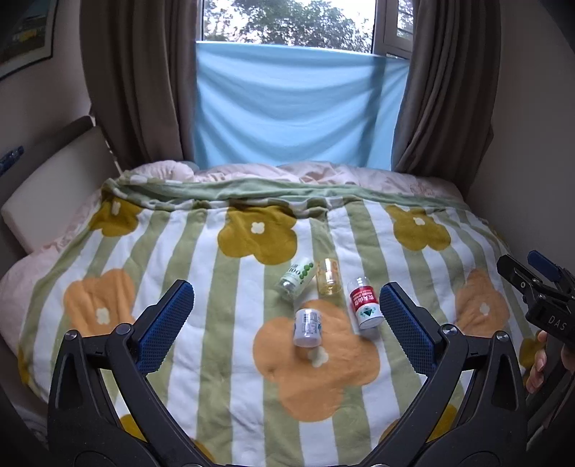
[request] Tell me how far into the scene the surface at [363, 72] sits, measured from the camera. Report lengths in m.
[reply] About 0.867 metres
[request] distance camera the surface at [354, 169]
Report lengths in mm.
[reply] About 999 millimetres
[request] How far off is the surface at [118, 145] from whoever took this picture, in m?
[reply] About 0.799 metres
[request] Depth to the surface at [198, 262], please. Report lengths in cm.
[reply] About 56.8 centimetres
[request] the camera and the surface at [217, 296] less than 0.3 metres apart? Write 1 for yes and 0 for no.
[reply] 0
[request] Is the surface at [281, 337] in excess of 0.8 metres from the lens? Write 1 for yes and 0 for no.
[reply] 0
